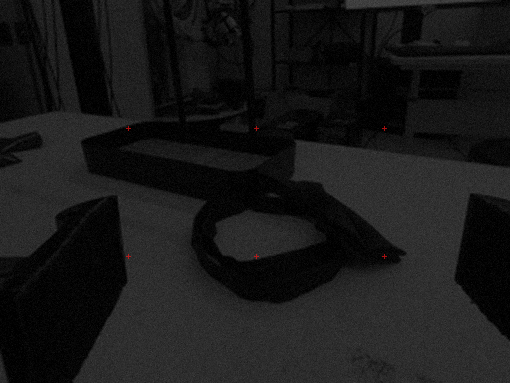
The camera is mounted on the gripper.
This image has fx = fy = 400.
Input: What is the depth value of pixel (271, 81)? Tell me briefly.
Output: Around 131.6 inches.
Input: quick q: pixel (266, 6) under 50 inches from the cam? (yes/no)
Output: no
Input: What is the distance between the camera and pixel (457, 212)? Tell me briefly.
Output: About 11.6 inches from the camera.
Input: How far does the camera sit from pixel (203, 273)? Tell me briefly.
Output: It's about 9.1 inches away.
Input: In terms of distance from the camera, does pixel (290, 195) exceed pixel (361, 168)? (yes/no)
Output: no
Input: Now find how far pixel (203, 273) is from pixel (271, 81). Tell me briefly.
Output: About 128.3 inches apart.
